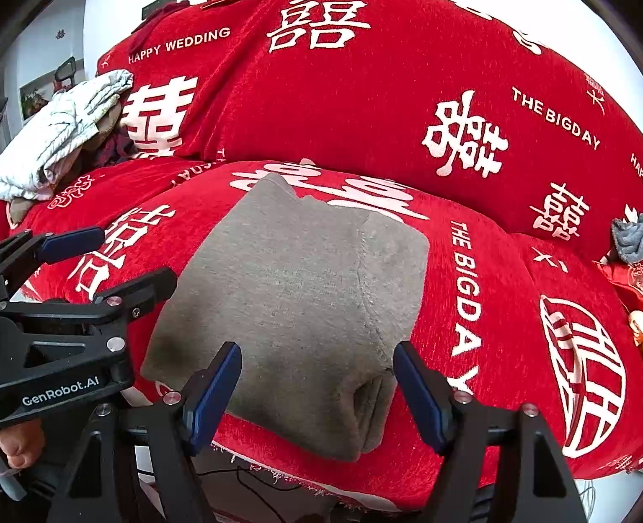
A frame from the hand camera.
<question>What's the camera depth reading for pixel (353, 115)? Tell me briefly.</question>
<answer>Estimated at 47.9 centimetres.</answer>
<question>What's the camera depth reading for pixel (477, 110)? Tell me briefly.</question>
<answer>Estimated at 40.7 centimetres.</answer>
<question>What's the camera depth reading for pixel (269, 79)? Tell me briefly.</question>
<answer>Estimated at 48.9 centimetres.</answer>
